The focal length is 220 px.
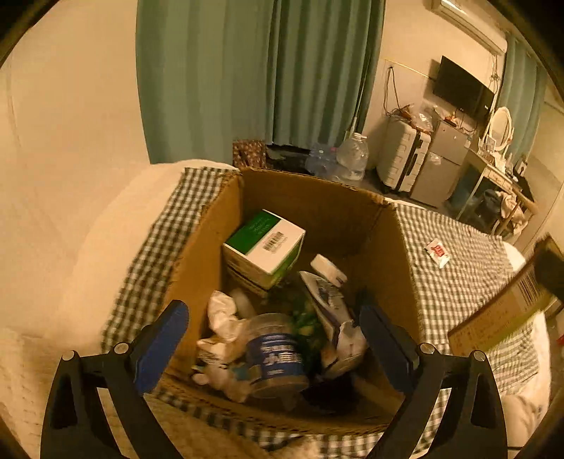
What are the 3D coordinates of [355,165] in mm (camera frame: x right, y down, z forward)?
(602, -557, 1436)

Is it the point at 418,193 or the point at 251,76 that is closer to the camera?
the point at 251,76

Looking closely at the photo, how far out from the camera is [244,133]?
152.1cm

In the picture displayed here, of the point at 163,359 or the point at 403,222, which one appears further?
the point at 403,222

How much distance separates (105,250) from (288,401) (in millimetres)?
402

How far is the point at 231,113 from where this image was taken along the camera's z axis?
3.798 feet

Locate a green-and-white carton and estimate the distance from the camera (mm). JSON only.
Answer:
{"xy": [264, 244], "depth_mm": 282}

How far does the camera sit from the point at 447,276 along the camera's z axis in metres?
0.363

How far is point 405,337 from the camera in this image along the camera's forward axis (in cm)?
7.0

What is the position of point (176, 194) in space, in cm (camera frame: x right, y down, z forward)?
(-21.0, -10.3, 43.4)

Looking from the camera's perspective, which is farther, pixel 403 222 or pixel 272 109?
pixel 272 109

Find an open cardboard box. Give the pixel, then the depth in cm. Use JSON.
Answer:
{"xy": [310, 198], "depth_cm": 29.1}

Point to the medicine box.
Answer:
(501,318)

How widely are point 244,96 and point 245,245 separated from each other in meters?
1.417

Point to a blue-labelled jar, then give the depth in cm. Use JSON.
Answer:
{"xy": [277, 357], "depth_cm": 19.3}

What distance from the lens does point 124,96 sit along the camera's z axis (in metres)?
0.319

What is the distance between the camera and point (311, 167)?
1.572m

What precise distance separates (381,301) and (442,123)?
1.758 metres

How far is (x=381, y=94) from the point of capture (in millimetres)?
1395

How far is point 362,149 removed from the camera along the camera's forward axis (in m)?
1.371

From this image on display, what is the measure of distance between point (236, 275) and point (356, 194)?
199 mm
